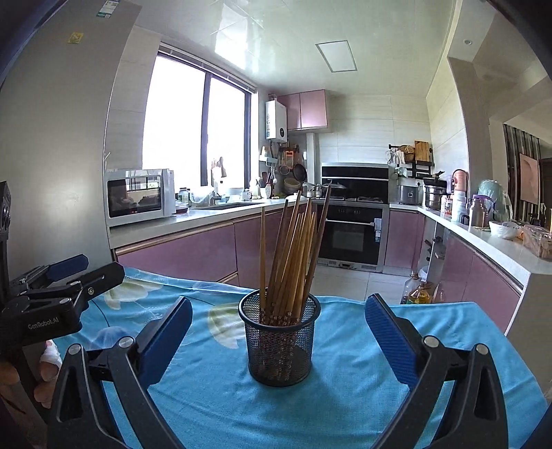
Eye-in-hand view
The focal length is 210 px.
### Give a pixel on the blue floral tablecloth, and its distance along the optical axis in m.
345,390, 0.19 metres

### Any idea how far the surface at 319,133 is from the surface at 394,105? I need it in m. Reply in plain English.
1.17 metres

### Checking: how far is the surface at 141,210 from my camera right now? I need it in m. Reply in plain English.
Somewhere near 0.86 metres.

